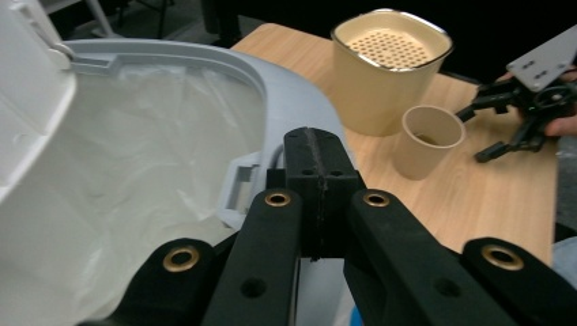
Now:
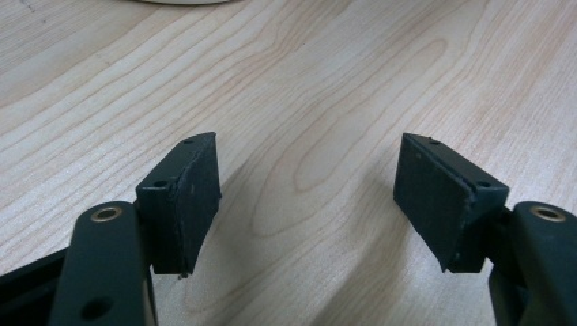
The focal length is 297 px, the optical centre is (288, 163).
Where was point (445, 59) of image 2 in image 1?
out of view
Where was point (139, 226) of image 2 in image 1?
on the gripper
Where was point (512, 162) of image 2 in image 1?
out of view
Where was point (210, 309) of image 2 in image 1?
out of view
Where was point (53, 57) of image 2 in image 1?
out of view
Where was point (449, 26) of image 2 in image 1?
out of view
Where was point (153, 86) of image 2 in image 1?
out of view
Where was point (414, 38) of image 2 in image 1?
out of view
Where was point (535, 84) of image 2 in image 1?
out of view
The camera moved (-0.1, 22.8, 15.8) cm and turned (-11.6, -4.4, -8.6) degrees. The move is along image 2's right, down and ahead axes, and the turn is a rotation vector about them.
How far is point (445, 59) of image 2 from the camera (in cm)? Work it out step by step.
Match in image 1: out of view, so can't triangulate
Estimated depth ~ 13.5 cm
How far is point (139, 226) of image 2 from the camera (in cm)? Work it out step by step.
Match in image 1: it moves with the camera, so can't triangulate
Estimated depth ~ 6.3 cm
